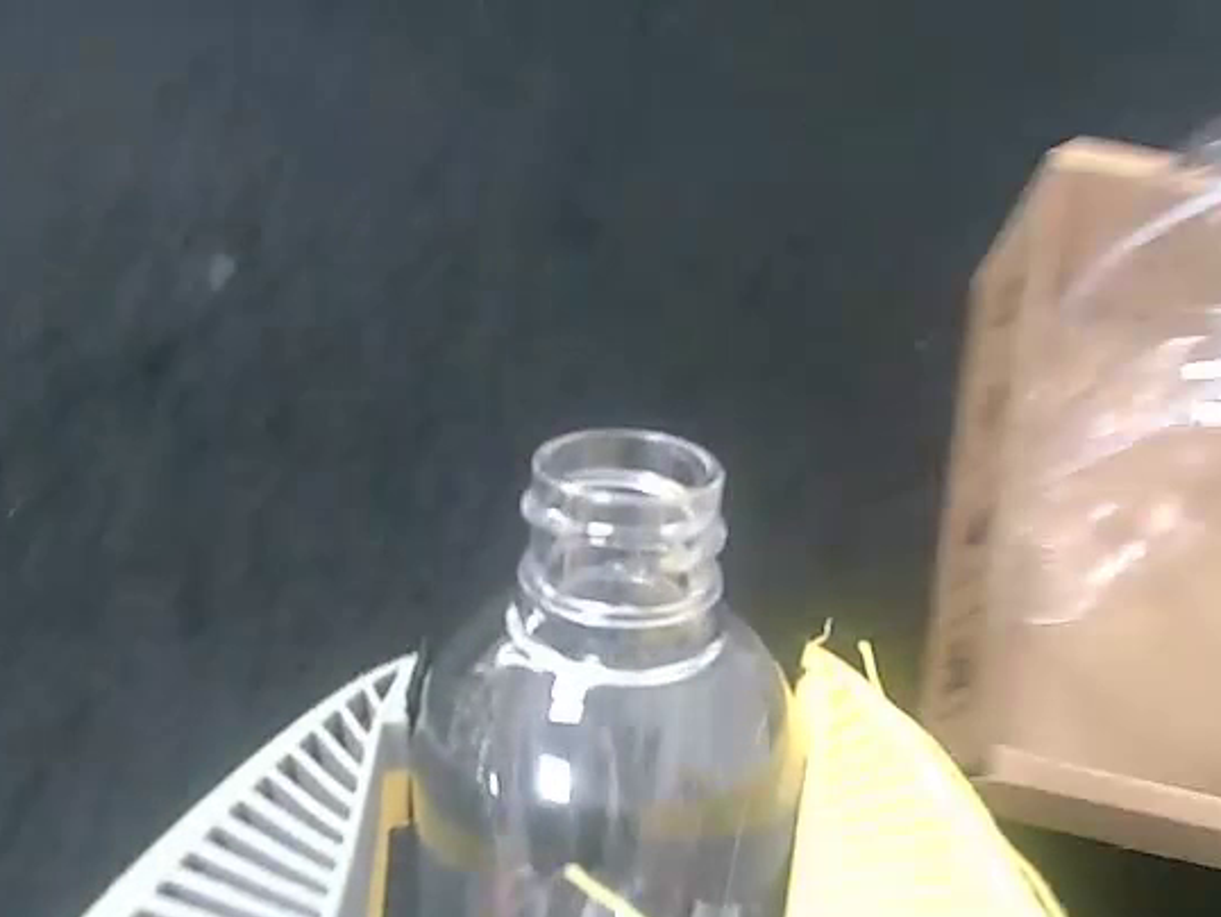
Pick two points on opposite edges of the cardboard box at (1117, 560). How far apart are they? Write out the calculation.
True span ≈ 15.5 cm
Opposite edges: (1117, 146), (1117, 843)
Span in the image = 843 - 146 = 697 px
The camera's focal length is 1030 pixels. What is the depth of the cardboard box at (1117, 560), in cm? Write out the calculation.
Distance = focal length × true span / span in the image = 1030 × 15.5 / 697 = 22.9 cm
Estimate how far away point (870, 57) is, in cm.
31.6
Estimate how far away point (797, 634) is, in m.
0.259
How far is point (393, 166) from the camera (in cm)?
30.9
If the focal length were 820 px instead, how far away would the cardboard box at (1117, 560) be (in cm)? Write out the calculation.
Distance = focal length × true span / span in the image = 820 × 15.5 / 697 = 18.2 cm
